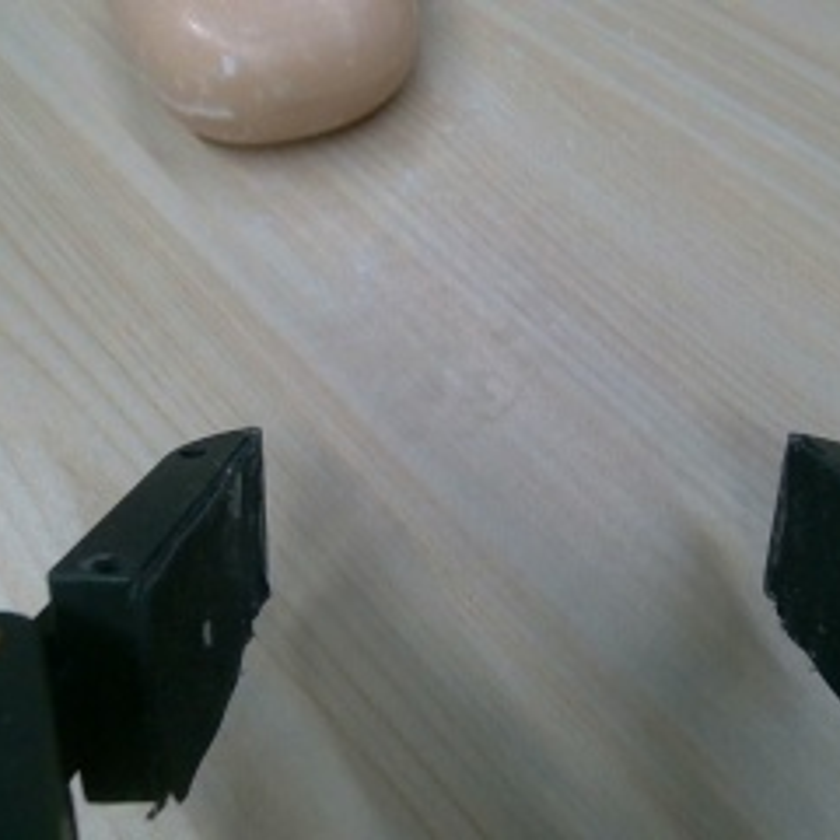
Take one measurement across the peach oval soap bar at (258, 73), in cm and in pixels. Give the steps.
Real size: about 4.8 cm
Endpoints: (141, 73), (411, 73)
Apparent size = 411 - 141 = 270 px
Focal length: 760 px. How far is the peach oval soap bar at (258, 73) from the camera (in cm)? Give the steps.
Depth = focal length * real size / apparent size = 760 * 4.8 / 270 = 13.5 cm
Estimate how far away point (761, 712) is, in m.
0.11
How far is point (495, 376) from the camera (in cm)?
12.7
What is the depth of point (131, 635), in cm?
6.2
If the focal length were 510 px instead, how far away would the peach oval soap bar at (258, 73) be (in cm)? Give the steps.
Depth = focal length * real size / apparent size = 510 * 4.8 / 270 = 9.1 cm
